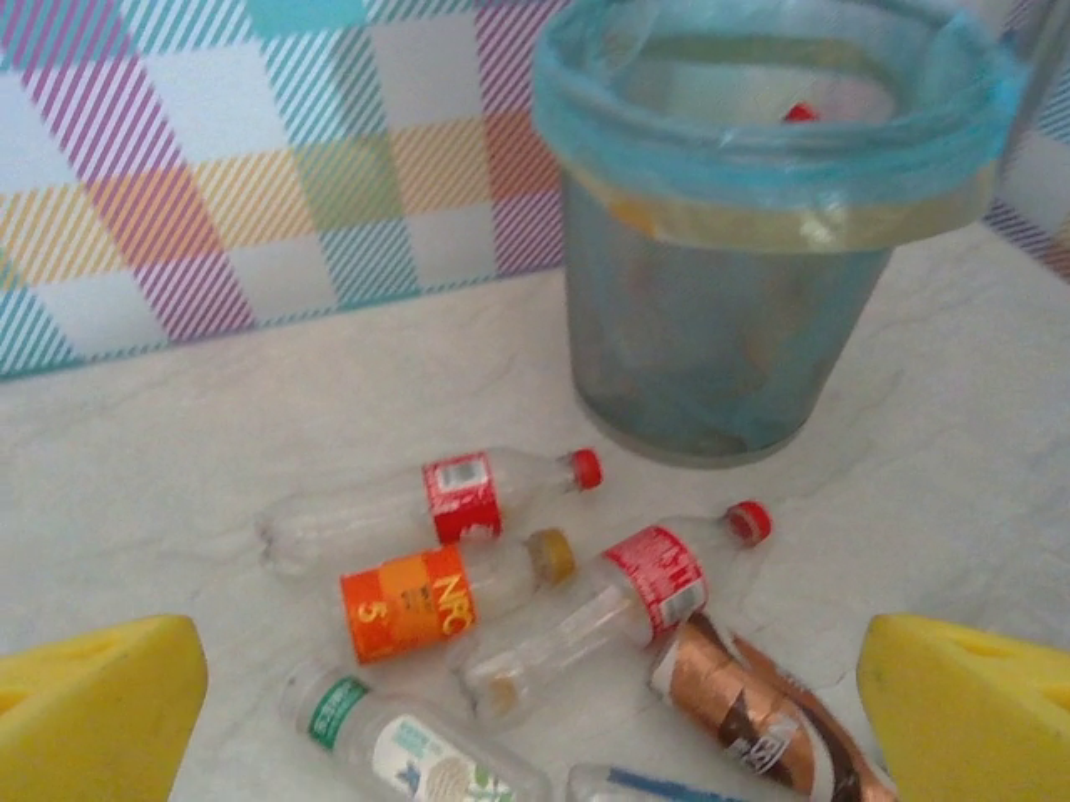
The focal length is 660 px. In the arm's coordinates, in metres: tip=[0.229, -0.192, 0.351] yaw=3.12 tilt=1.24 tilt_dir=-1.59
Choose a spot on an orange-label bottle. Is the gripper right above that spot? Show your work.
Orange-label bottle: at (413, 602)
Where the gripper would land: below the picture
Offset right in the picture ≈ -0.071 m
Offset up in the picture ≈ 0.153 m
Picture right, in the arm's axes = (cos(yaw), sin(yaw)) = (cos(3.12), sin(3.12)) = (-1.000, 0.022)
Picture up, in the arm's axes = (-sin(yaw), cos(yaw)) = (-0.022, -1.000)
Move = offset right × picture right + offset up × picture up = -0.071 × (-1.000, 0.022) + 0.153 × (-0.022, -1.000) = (0.068, -0.155) m
Target = tip + move = (0.229, -0.192) + (0.068, -0.155) = (0.297, -0.347) m
Length of the move = √(0.068² + (-0.155)²) = 0.169 m
Lined up (within 0.02 m)? 0.169 ≥ 0.02, so no
